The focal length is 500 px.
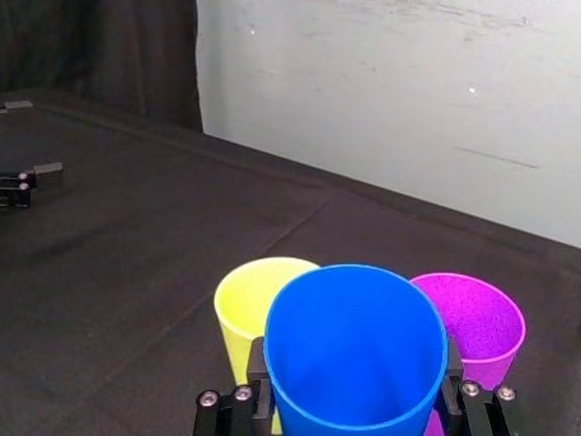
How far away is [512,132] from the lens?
2.177ft

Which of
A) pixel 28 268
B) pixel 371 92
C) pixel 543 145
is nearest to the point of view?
pixel 28 268

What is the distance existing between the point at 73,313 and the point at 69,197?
0.182m

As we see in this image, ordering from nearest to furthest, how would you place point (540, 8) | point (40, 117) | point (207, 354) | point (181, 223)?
point (207, 354) → point (181, 223) → point (540, 8) → point (40, 117)

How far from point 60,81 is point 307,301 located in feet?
2.652

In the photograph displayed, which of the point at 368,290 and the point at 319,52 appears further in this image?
the point at 319,52

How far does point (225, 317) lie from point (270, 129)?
71.6 cm

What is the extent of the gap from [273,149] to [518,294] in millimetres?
643

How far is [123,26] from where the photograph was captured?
2.792 feet

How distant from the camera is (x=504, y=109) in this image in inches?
25.92

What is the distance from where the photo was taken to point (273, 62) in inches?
34.18

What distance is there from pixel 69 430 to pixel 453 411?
8.89 inches

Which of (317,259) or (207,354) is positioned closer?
(207,354)

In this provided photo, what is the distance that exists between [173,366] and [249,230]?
16.2cm

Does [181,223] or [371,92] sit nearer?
[181,223]

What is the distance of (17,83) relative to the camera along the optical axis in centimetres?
79.6

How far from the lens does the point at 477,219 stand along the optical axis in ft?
1.524

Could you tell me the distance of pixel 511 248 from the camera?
0.425 m

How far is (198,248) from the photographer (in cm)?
43.5

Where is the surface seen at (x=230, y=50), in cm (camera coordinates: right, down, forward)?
(-10.9, -30.8, 91.5)

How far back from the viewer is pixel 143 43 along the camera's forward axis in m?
0.868

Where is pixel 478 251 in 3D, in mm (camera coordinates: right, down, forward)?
(162, 29, 424)

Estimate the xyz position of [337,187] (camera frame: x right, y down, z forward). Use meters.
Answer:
(0.050, -0.032, 0.523)
